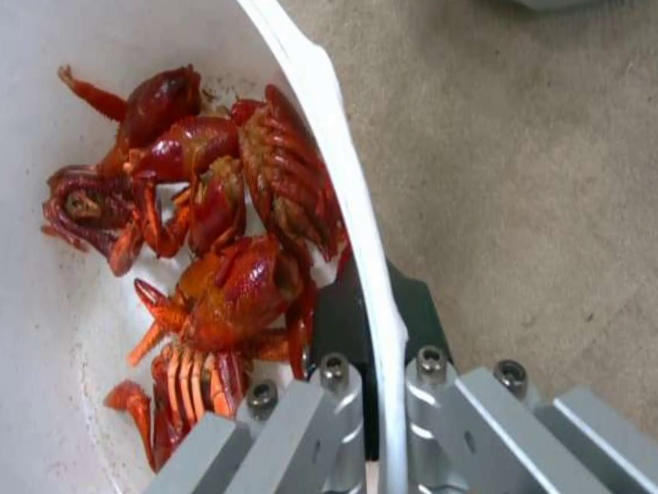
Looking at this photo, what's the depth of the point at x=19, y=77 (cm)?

About 16.9 cm.

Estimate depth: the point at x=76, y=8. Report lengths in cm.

16.0 cm or so.

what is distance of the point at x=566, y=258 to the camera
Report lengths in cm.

I'd say 61.5 cm.

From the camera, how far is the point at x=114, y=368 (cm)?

It's roughly 20.2 cm from the lens.

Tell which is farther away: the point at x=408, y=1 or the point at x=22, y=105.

The point at x=408, y=1 is more distant.

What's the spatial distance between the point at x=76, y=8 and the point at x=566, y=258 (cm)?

Roughly 68.5 cm.

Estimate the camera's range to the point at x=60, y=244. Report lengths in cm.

Roughly 19.5 cm.

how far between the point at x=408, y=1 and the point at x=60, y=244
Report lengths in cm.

It's about 67.3 cm.

